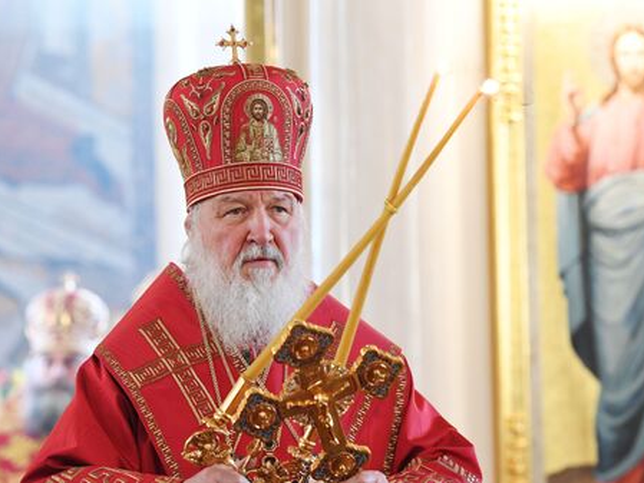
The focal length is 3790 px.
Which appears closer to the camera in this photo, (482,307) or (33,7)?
(482,307)

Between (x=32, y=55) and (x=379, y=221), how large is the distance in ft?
34.0

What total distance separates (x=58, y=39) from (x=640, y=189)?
415cm

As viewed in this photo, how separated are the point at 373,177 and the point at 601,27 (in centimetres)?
139

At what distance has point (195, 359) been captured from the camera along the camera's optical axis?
9.61 metres

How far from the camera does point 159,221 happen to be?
17137mm

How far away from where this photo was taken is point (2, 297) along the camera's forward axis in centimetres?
1829

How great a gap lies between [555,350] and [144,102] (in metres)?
3.88

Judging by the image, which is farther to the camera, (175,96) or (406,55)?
(406,55)

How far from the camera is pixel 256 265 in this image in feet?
30.6

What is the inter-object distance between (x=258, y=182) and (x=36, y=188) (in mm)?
8808

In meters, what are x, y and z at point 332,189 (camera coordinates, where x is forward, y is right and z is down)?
(14.46, 0.04, -0.20)

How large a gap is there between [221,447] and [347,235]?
6.14 m

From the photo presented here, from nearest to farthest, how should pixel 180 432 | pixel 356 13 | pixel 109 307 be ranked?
1. pixel 180 432
2. pixel 356 13
3. pixel 109 307

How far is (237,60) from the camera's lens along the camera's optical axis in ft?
33.3

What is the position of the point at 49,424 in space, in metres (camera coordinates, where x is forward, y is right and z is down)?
(15.93, -1.15, 0.77)

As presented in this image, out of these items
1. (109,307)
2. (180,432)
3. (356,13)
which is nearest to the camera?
(180,432)

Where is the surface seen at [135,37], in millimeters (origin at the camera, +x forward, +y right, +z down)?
(18400, -905, -989)

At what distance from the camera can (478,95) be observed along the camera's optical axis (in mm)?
8348

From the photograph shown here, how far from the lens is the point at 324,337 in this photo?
7864 millimetres

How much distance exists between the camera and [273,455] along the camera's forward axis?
8859 mm

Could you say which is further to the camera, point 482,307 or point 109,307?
point 109,307

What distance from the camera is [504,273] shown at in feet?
49.3
